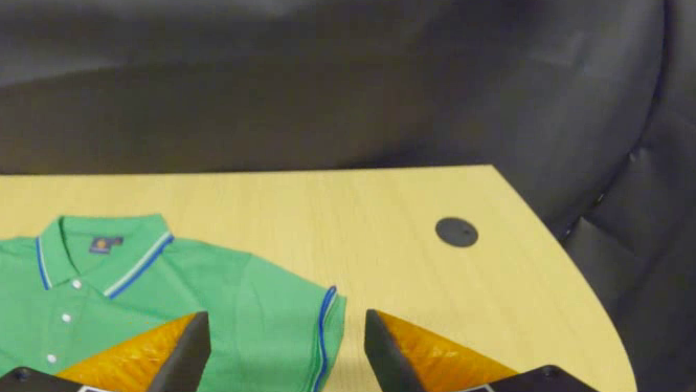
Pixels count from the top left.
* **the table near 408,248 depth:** 36.9 cm
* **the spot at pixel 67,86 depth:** 29.8 cm
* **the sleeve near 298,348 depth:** 25.6 cm
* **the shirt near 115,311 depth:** 24.3 cm
